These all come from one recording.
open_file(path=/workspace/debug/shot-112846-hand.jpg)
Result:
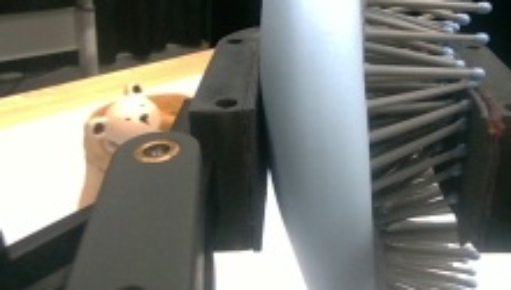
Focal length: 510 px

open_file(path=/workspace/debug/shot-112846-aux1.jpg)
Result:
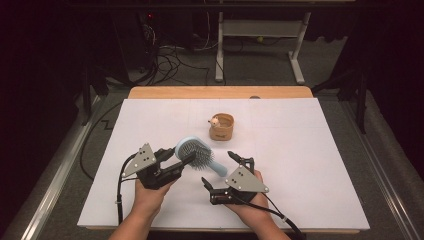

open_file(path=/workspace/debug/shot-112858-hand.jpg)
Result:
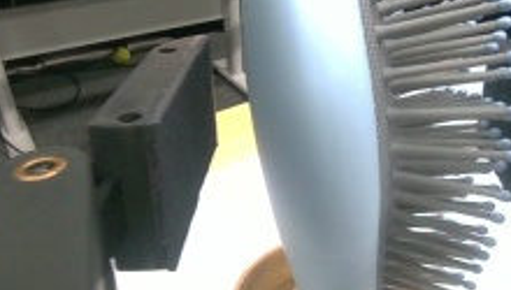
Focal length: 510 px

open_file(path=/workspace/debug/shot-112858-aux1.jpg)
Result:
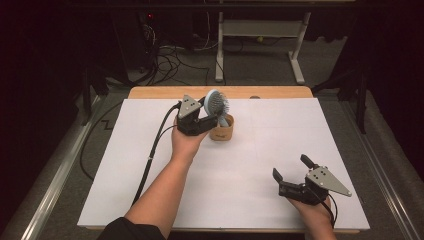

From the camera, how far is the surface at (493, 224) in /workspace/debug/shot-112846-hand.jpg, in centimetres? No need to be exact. approx. 9 centimeters
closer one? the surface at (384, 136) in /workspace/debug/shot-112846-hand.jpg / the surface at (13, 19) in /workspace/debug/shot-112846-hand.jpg the surface at (384, 136) in /workspace/debug/shot-112846-hand.jpg
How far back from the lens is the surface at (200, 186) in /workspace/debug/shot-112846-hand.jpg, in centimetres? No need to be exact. approx. 7 centimeters
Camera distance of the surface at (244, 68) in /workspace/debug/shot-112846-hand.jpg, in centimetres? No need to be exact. approx. 10 centimeters
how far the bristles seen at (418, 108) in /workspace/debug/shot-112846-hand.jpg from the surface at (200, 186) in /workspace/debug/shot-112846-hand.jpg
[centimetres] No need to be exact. approx. 5 centimeters
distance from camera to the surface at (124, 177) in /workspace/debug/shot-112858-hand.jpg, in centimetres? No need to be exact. approx. 8 centimeters
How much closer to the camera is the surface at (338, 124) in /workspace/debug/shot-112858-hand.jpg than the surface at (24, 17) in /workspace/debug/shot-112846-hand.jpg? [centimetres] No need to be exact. 163 centimeters
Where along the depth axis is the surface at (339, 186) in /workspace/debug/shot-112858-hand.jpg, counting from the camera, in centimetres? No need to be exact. approx. 9 centimeters
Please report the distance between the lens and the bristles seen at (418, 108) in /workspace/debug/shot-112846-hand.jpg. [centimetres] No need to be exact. approx. 9 centimeters
